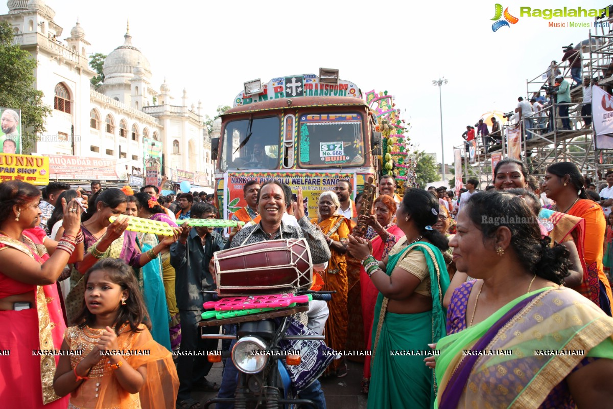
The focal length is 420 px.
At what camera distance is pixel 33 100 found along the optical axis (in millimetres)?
20656

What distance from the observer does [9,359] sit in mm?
2475

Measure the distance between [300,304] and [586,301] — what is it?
51.6 inches

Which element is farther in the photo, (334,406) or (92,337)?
(334,406)

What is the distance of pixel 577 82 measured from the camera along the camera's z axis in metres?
10.7

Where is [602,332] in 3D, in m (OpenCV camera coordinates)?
(0.87, 0.38, 1.24)

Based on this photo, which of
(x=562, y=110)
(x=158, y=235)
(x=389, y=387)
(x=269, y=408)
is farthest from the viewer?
(x=562, y=110)

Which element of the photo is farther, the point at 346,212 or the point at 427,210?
the point at 346,212

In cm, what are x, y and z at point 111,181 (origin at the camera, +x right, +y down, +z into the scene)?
(-1084, -129, 2319)

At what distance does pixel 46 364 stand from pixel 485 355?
101 inches

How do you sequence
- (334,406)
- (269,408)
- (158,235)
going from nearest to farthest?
(269,408), (334,406), (158,235)

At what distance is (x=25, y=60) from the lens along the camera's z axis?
64.1ft

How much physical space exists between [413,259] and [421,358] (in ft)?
2.01

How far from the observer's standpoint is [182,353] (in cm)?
359

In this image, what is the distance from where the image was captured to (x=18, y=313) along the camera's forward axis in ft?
8.23

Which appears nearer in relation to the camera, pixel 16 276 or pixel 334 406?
pixel 16 276

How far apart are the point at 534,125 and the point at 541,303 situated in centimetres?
1265

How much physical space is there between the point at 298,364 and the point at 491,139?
16.9 meters

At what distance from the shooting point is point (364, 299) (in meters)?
4.09

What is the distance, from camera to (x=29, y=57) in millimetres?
23703

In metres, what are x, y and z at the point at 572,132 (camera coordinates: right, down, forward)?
(6.71, -1.81, 10.52)

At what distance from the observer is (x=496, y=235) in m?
1.54

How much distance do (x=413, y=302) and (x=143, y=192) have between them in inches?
142
